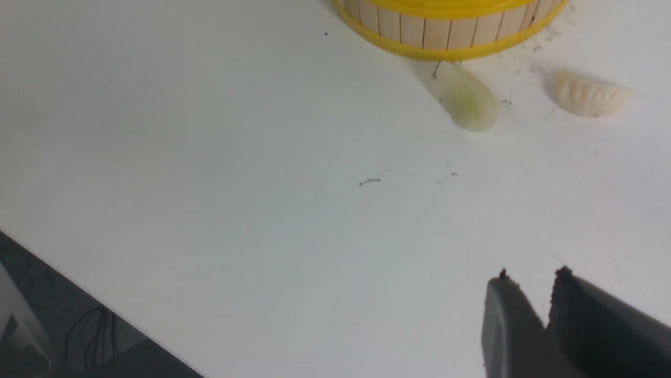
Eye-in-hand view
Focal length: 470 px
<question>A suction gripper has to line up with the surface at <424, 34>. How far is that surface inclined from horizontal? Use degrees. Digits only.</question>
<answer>88</answer>
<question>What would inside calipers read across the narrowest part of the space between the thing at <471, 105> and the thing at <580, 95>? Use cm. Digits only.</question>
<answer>4.4</answer>
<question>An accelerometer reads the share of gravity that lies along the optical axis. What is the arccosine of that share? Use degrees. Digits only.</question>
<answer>20</answer>
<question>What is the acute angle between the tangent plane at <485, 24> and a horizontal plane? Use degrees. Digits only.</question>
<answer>85</answer>
